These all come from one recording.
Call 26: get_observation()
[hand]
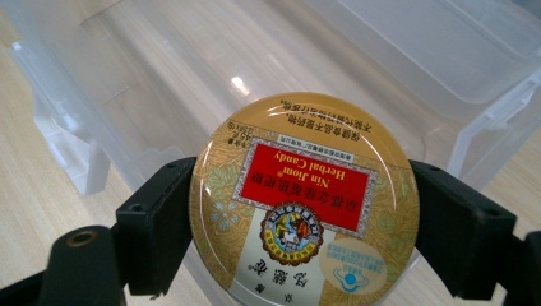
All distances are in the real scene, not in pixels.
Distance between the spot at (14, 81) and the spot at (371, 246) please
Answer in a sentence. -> The distance from the spot at (14, 81) to the spot at (371, 246) is 31.6 cm.
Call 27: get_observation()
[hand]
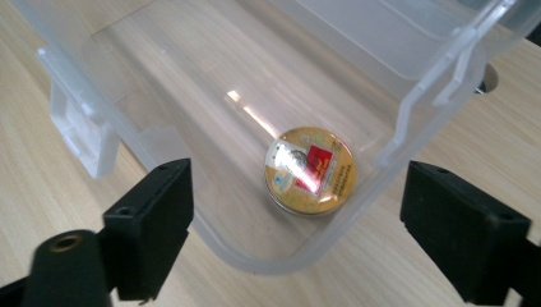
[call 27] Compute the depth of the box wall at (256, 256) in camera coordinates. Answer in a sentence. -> The box wall at (256, 256) is at a depth of 21.2 cm.
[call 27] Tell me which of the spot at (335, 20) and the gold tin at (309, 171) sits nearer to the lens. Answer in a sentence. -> Between the spot at (335, 20) and the gold tin at (309, 171), the one that comes first in depth is the gold tin at (309, 171).
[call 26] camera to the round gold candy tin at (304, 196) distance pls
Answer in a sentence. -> Measured from the camera, the round gold candy tin at (304, 196) is 7.8 cm away.
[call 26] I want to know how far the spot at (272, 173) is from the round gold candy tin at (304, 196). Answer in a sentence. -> The Euclidean distance from the spot at (272, 173) to the round gold candy tin at (304, 196) measures 1.1 cm.
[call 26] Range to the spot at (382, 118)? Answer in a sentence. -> The range from the camera to the spot at (382, 118) is 23.6 cm.
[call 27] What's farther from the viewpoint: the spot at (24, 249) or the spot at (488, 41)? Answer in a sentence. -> Given the spot at (24, 249) and the spot at (488, 41), the farther one from the lens is the spot at (488, 41).
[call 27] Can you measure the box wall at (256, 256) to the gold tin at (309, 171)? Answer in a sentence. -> The 3D distance between the box wall at (256, 256) and the gold tin at (309, 171) comes to 7.7 cm.
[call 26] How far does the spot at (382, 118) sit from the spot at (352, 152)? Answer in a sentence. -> A straight line from the spot at (352, 152) to the spot at (382, 118) would be 17.4 cm long.
